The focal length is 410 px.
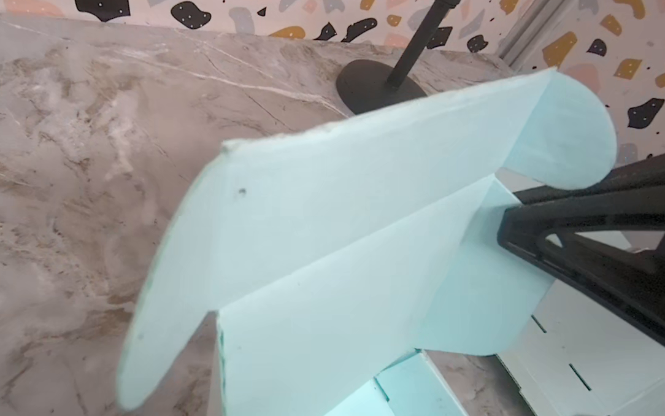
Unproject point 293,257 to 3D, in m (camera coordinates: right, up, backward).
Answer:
(-0.011, -0.013, -0.112)

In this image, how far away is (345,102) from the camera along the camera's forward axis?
0.483 m

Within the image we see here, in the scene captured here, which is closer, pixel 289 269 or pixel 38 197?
pixel 289 269

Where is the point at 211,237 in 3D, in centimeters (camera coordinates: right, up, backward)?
(-2.5, -0.6, -8.1)

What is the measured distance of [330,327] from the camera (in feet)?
0.501

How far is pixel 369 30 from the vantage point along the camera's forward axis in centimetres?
63.4

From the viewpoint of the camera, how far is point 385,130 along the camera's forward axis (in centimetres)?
11.6

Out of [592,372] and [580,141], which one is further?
[592,372]

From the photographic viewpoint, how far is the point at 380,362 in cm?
21.5

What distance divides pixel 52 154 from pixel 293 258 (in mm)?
251

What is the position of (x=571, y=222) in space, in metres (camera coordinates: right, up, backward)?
(0.084, -0.006, -0.182)

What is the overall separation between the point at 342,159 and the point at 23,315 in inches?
8.02

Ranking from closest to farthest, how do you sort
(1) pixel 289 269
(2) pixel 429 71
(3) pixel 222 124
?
(1) pixel 289 269, (3) pixel 222 124, (2) pixel 429 71

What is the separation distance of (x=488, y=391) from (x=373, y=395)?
102mm

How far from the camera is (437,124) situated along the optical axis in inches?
5.29

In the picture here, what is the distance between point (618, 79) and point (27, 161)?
0.782 meters

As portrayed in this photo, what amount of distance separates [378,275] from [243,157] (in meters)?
0.092

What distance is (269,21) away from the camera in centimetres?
53.4

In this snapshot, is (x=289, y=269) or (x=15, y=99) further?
(x=15, y=99)

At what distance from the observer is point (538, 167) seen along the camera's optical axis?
0.184 m

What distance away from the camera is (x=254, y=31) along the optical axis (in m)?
0.529

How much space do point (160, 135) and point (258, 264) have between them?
26.8 cm

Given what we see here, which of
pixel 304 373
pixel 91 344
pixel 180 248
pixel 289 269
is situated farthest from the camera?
pixel 91 344
